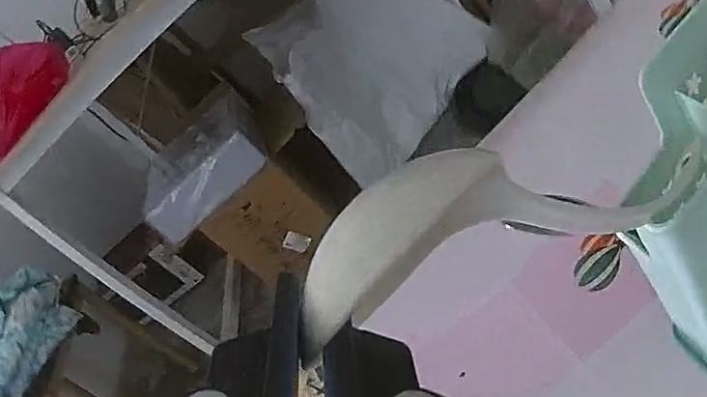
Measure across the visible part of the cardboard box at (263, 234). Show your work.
Actual size: about 22.6 cm
Opposite edges: (239, 262), (305, 188)
Size in pixels = sqrt((305 - 239)^2 + (262 - 188)^2) = 99 px
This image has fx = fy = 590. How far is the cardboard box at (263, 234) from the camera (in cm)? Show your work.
Distance from the camera = focal length * actual size / size in pixels = 590 * 22.6 / 99 = 134.7 cm
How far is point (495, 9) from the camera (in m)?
1.39
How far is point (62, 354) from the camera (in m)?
1.08
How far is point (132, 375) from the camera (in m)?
1.62
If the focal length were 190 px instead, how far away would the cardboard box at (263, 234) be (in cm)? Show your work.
Distance from the camera = focal length * actual size / size in pixels = 190 * 22.6 / 99 = 43.4 cm
